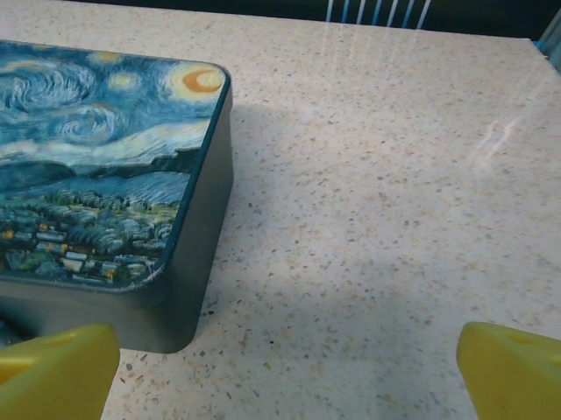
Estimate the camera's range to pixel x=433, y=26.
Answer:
41.1 centimeters
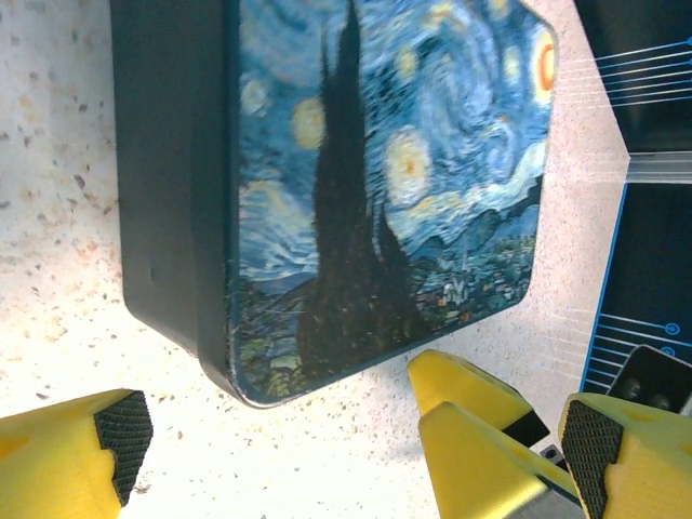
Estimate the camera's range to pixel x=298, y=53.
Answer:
9.3 centimeters
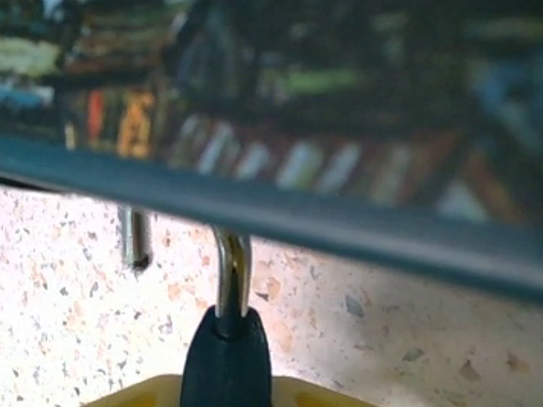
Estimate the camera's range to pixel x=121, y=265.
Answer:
14.5 centimeters
